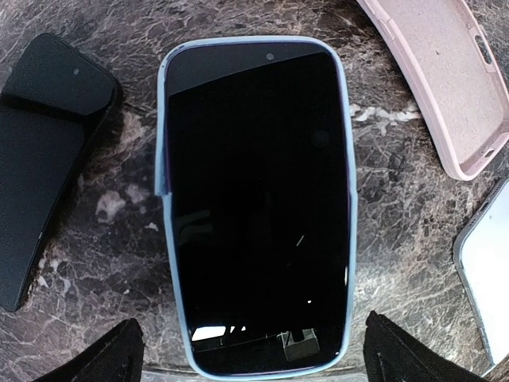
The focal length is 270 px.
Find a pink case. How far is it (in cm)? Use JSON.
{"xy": [437, 43], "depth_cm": 10.5}
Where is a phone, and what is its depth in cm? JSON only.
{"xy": [255, 166], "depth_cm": 10.3}
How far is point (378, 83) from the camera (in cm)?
11.4
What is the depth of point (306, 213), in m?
0.10
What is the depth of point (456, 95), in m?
0.11
